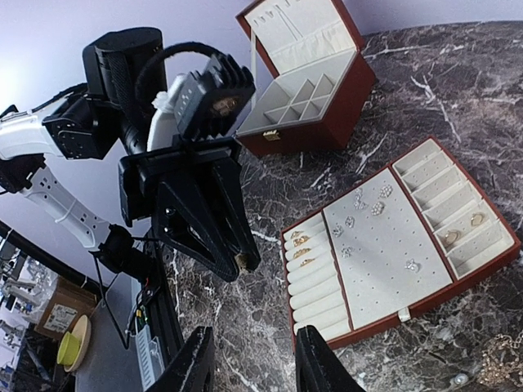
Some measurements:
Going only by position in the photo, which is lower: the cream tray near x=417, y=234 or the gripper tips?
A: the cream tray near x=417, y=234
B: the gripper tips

B

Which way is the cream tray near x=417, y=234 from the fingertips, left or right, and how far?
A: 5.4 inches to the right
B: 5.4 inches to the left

A

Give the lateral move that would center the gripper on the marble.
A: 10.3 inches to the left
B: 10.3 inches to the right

B

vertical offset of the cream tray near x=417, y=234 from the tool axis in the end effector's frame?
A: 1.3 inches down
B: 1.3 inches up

A

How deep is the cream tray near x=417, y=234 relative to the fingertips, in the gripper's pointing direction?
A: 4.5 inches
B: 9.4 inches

A

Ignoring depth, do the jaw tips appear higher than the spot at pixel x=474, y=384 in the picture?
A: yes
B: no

A

